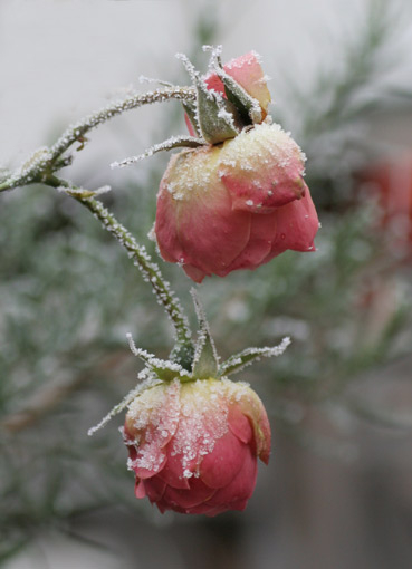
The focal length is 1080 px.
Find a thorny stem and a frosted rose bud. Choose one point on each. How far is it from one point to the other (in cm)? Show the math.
Thorny stem: at (143, 264), depth ≈ 24.9 cm
Frosted rose bud: at (235, 203), depth ≈ 23.1 cm
Offset in the image plane ≈ 2.4 cm
Depth offset = 24.9 − 23.1 = 1.8 cm
Total distance = √(offset in the image plane² + depth offset²) = √(2.4² + 1.8²) = 3.0 cm
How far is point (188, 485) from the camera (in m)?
0.252
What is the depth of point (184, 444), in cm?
25.4
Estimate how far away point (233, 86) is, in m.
0.237
